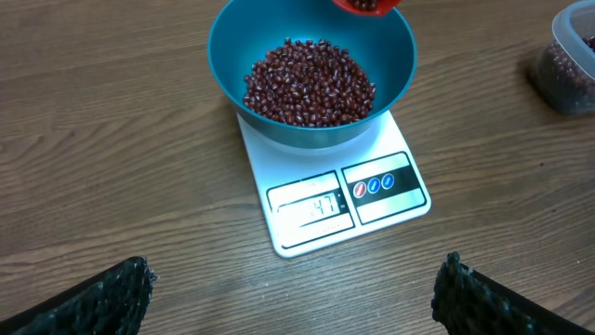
(1) aim check on the blue bowl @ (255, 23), tolerance 3.9cm
[a] No
[b] Yes
Solution: a
(2) Along the approach vector, what's the offset from the TCP to the blue bowl?
[a] 16.4cm
[b] 24.8cm
Solution: b
(3) Hey, is the white scale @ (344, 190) within 45cm of your fingertips right now?
[a] Yes
[b] No
Solution: a
